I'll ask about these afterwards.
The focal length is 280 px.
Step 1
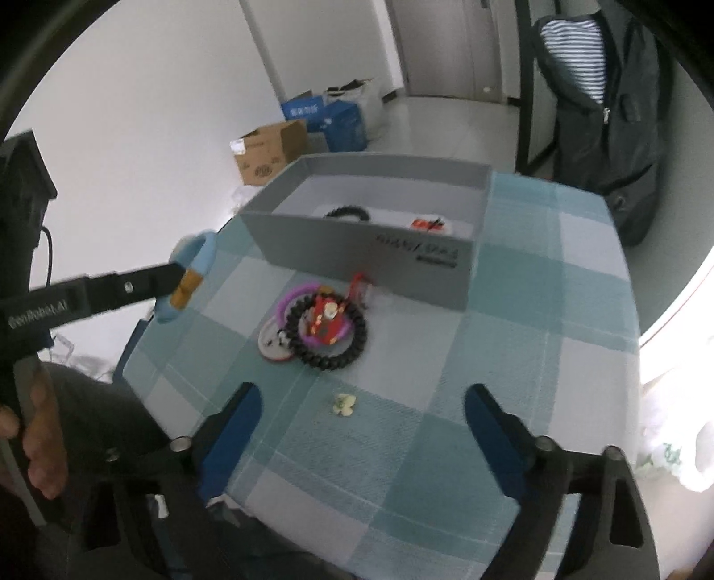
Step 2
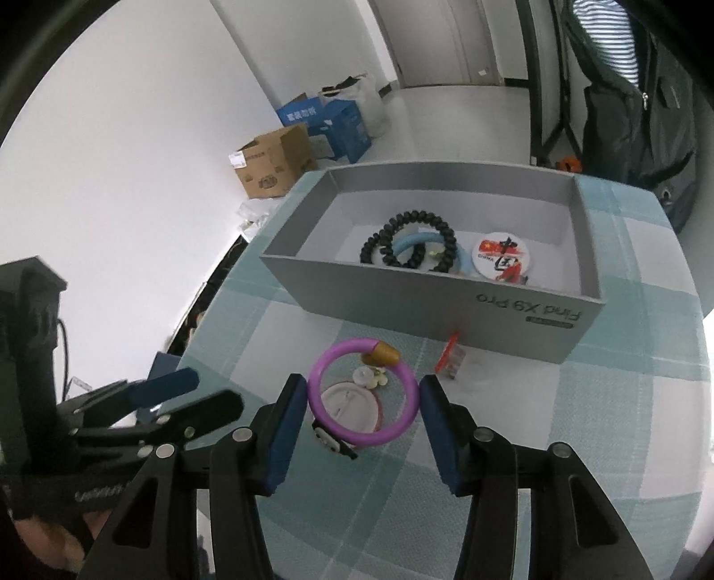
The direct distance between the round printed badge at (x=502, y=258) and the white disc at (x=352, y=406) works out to 135 mm.
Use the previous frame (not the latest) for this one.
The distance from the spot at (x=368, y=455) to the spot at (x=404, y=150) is 1387 mm.
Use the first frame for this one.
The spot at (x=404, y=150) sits 1198 mm from the camera.
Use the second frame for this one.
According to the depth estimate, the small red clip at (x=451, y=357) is 140 mm from the camera.
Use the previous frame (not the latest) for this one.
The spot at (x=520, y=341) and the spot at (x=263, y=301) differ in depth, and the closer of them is the spot at (x=520, y=341).
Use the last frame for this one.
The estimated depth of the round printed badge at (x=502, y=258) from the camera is 167 mm.
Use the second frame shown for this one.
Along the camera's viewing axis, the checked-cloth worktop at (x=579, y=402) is 109 mm out.
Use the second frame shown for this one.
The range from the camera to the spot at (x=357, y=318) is 178 mm.
